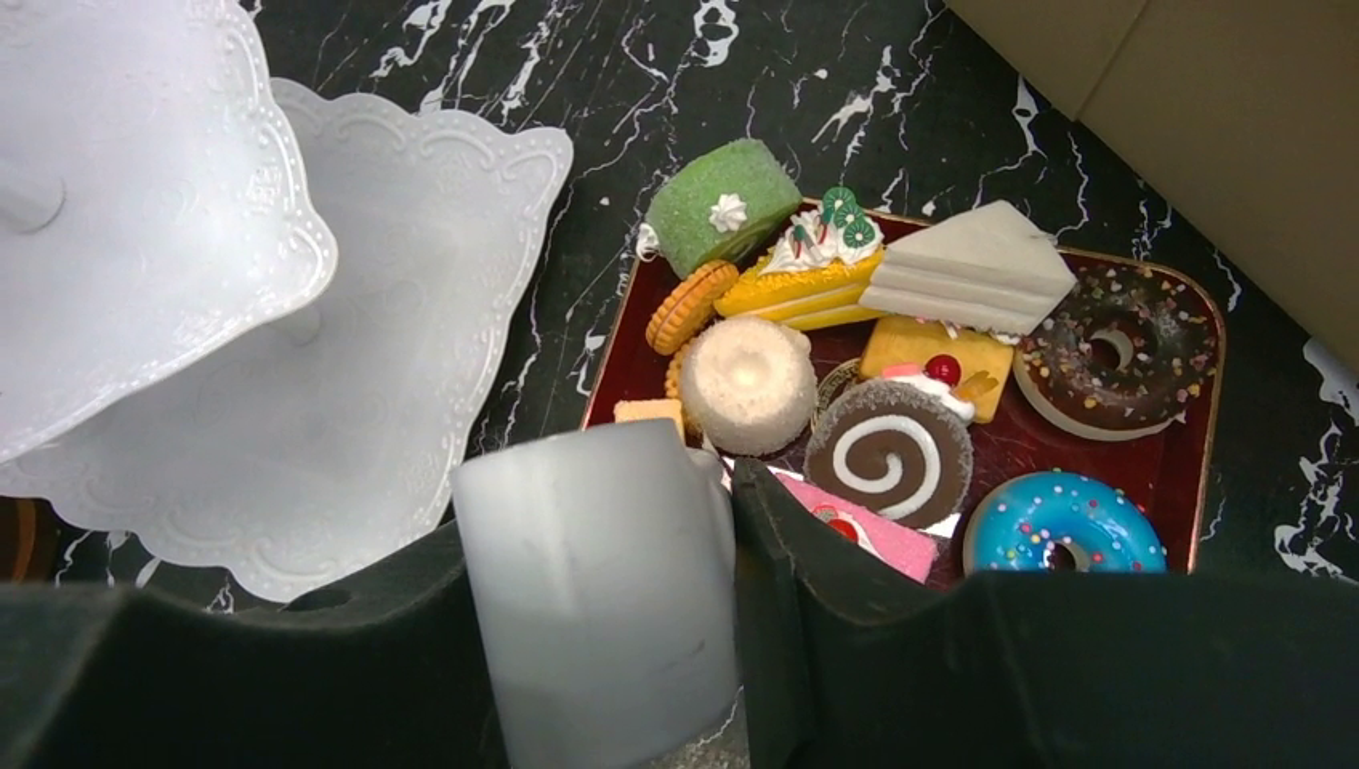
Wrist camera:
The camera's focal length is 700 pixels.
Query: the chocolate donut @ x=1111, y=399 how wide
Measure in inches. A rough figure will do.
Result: 2 in.
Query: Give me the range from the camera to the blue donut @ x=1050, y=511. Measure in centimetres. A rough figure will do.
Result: 25 cm.
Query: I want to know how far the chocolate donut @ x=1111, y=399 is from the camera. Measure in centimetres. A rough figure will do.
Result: 26 cm.
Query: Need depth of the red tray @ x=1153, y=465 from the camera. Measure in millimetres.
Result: 274 mm.
